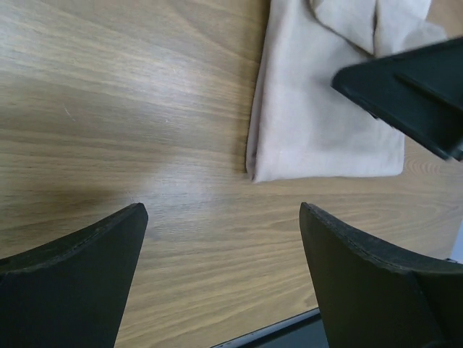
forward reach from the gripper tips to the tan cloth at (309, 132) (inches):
3.4
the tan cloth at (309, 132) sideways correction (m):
right 0.066
